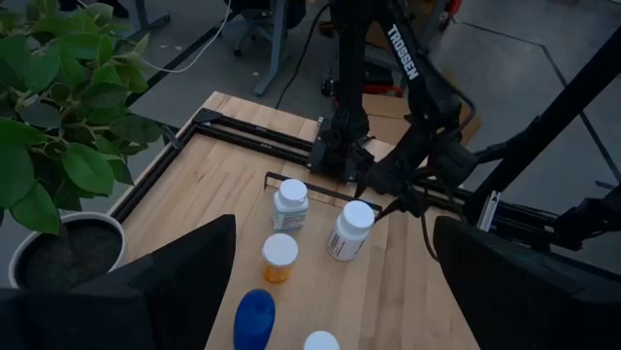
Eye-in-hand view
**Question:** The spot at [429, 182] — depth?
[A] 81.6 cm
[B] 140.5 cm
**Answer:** [A] 81.6 cm

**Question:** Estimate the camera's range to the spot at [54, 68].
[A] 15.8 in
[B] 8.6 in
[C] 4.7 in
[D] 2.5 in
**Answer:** [B] 8.6 in

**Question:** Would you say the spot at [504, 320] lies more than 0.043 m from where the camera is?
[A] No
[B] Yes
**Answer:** [B] Yes

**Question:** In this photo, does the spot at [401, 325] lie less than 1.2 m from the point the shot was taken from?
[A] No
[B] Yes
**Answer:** [B] Yes

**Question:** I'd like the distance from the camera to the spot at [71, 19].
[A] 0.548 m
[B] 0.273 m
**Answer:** [B] 0.273 m

